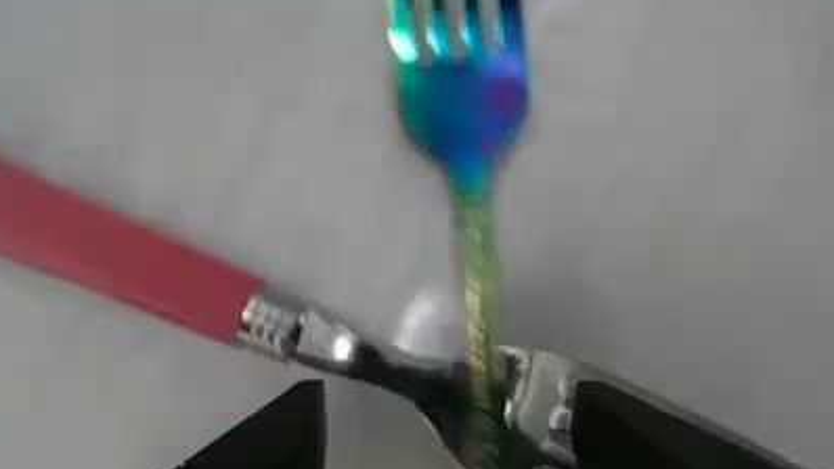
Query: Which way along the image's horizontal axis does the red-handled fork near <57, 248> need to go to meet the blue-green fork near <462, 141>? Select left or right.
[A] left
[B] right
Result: B
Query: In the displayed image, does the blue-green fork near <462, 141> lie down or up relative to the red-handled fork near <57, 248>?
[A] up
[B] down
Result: A
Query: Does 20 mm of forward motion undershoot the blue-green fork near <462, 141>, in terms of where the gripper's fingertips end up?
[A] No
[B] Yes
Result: B
